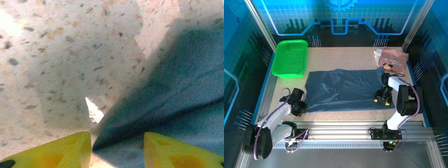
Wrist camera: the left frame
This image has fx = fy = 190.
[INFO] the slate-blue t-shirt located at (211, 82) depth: 9.2 cm
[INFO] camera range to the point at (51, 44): 7.8 cm
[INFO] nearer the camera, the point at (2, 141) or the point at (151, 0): The point at (151, 0)
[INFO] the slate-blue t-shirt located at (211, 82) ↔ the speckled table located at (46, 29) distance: 8.0 cm
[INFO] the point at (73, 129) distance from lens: 10.1 cm
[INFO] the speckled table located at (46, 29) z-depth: 7.5 cm
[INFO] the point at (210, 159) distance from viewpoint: 6.6 cm
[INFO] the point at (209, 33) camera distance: 8.3 cm
